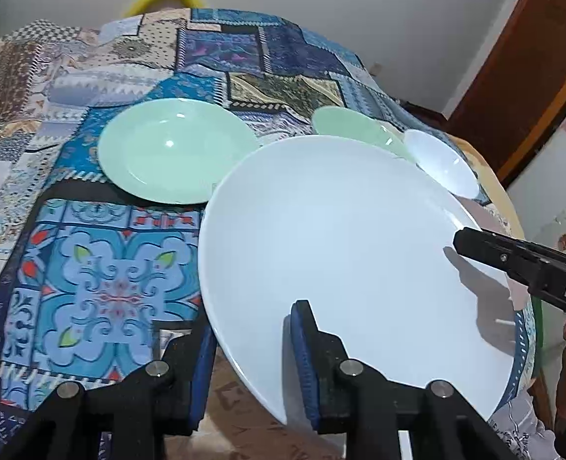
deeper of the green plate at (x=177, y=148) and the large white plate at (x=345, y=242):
green plate
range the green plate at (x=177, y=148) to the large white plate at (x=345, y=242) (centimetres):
24.2
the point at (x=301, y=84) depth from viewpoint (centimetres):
55.1
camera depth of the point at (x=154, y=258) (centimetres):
23.4
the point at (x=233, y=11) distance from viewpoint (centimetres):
67.6
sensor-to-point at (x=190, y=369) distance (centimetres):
7.7
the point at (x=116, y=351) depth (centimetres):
17.9
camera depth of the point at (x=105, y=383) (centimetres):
16.2
